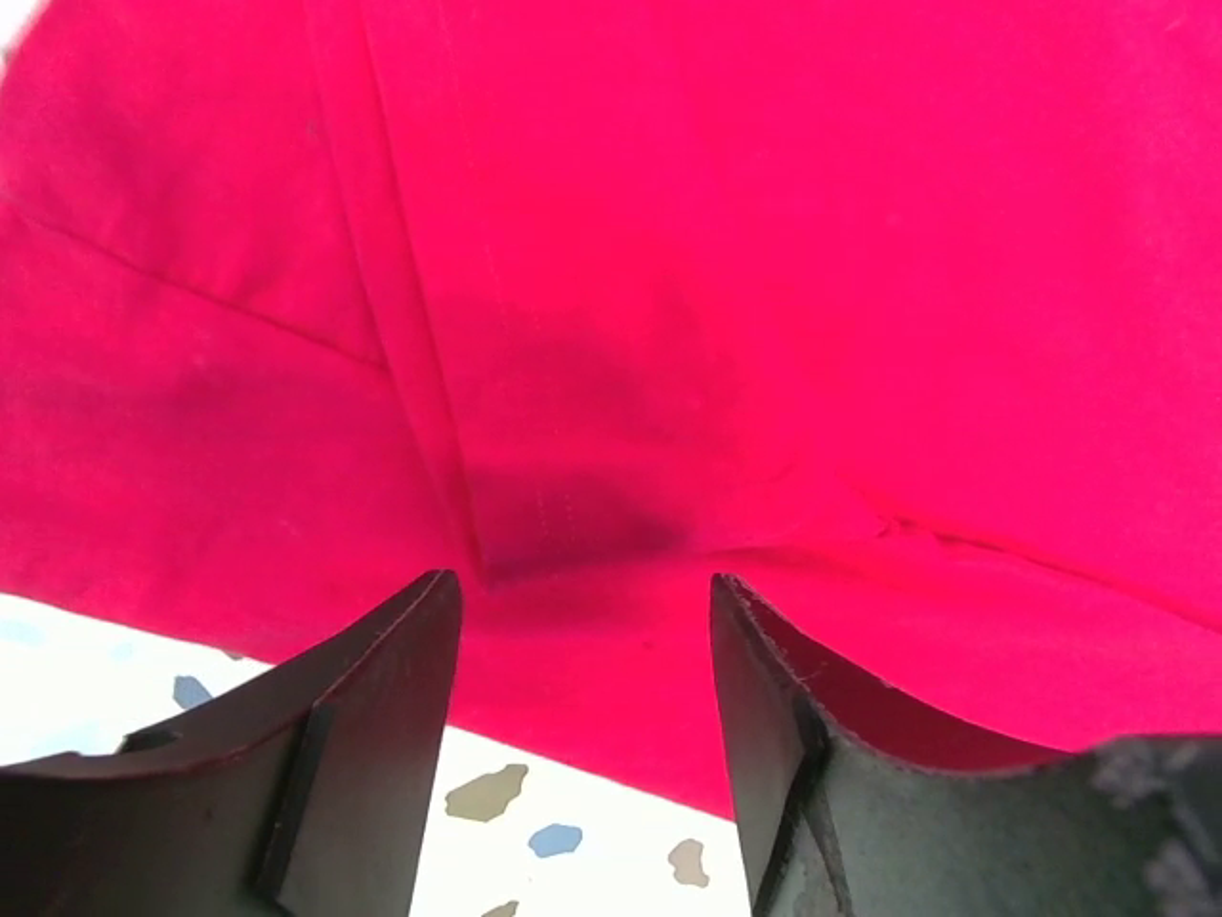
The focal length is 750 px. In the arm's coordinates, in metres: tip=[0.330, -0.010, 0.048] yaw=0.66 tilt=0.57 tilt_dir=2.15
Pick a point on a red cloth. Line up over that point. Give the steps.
Red cloth: pixel (592, 306)
Spot straight below the gripper: (579, 523)
Offset right in the picture: about 0.003 m
Offset up in the picture: about 0.052 m
Picture right, in the arm's axes = (cos(yaw), sin(yaw)) = (cos(0.66), sin(0.66)) = (0.790, 0.613)
Picture up, in the arm's axes = (-sin(yaw), cos(yaw)) = (-0.613, 0.790)
Move = offset right * picture right + offset up * picture up = 0.003 * (0.790, 0.613) + 0.052 * (-0.613, 0.790) = (-0.030, 0.043) m
Goal = tip + move = (0.330, -0.010) + (-0.030, 0.043) = (0.300, 0.033) m
Distance to move = sqrt((-0.030)^2 + 0.043^2) = 0.052 m
Lined up before moving (within 0.02 m)? 0.052 >= 0.02, so no
